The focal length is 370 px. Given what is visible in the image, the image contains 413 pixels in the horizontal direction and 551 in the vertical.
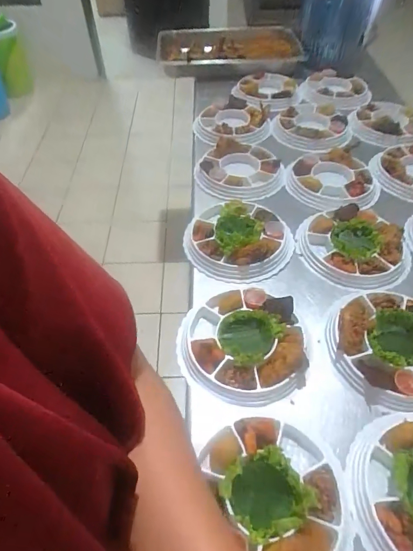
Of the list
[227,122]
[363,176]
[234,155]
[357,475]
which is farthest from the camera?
[227,122]

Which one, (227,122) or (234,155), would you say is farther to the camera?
(227,122)

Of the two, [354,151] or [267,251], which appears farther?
[354,151]

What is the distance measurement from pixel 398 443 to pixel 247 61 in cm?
119.5

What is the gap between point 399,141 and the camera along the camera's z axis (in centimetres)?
101.0

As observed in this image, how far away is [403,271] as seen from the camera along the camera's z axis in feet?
2.366

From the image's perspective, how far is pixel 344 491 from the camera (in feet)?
1.642

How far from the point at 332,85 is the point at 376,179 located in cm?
53.0

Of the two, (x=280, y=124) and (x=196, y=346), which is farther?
(x=280, y=124)

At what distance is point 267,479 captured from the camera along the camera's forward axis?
0.485m

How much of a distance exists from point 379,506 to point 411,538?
0.043 metres

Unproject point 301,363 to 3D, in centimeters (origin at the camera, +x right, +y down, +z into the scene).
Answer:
(15.0, 13.8, 58.7)

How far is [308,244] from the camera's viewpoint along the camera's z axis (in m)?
0.789

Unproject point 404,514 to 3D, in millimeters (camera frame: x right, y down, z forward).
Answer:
(246, 297, 464)

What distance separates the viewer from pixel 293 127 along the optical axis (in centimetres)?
109.0

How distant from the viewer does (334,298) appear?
27.79 inches

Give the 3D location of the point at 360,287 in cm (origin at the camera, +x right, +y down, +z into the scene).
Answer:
(29.3, 2.2, 70.6)

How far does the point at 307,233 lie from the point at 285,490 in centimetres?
49.2

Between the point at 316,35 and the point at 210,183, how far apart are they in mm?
830

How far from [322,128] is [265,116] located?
0.554 ft

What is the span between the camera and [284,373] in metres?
0.576

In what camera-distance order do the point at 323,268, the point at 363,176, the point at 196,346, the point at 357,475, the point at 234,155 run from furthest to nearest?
the point at 234,155
the point at 363,176
the point at 323,268
the point at 196,346
the point at 357,475

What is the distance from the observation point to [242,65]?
125.5 cm
